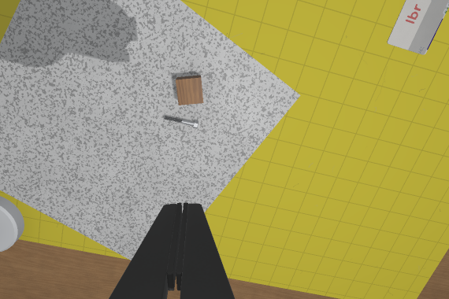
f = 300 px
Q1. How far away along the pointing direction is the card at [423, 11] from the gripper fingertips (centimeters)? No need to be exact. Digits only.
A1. 29

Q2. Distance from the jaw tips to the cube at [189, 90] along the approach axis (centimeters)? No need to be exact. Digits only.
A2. 25

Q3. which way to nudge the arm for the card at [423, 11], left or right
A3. right

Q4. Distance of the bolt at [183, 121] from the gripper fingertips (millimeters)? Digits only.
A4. 275

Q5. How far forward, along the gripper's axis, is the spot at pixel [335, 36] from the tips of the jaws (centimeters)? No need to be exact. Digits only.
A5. 29

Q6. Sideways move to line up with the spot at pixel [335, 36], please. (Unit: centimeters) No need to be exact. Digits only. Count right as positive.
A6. 17

